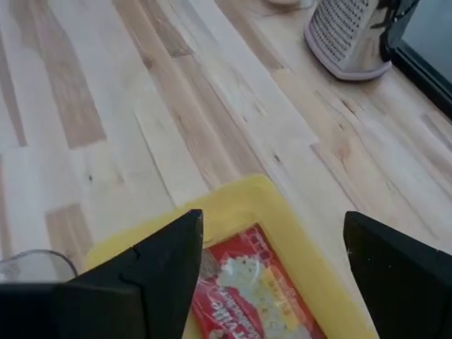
(1) Whether the metal grater at (349,24) is to the gripper's right.
Solution: Yes
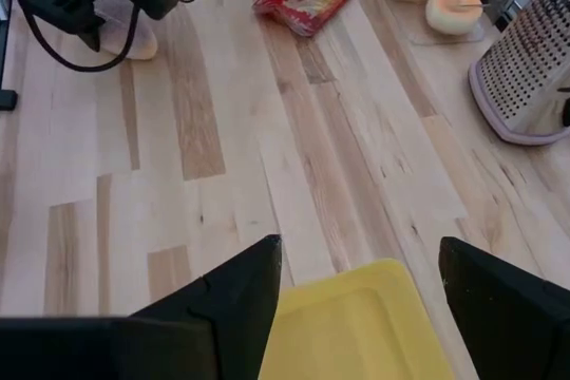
(2) Whether the metal grater at (520,72) is to the gripper's right.
Solution: Yes
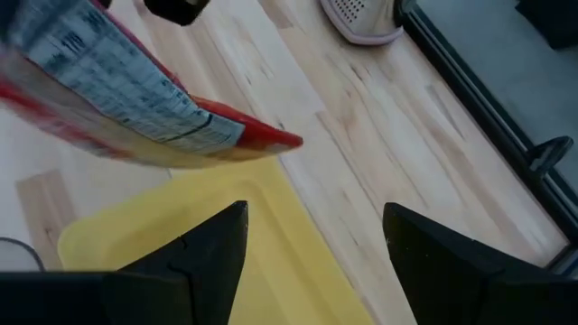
(3) Whether the metal grater at (359,18) is to the gripper's right.
Solution: Yes
